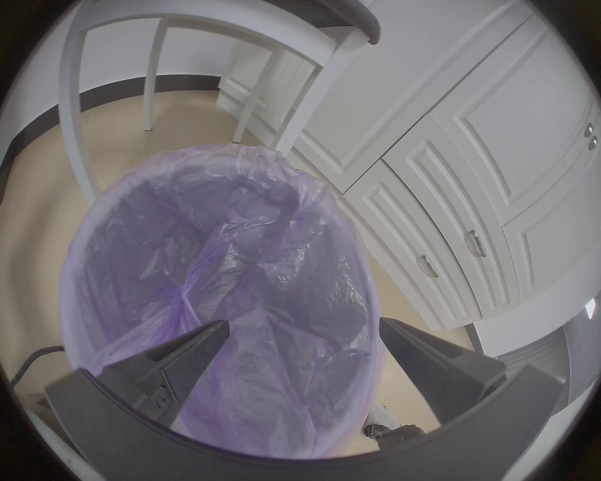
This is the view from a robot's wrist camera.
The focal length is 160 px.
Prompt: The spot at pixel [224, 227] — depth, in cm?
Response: 16.2 centimetres

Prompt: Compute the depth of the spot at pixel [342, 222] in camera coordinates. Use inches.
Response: 5.9 inches

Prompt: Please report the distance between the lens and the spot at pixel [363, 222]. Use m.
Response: 0.555 metres

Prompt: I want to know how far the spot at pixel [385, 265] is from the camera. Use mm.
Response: 594 millimetres

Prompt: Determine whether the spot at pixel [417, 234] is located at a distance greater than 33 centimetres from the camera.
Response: yes

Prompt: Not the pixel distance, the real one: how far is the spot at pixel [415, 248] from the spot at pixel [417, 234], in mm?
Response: 54 millimetres

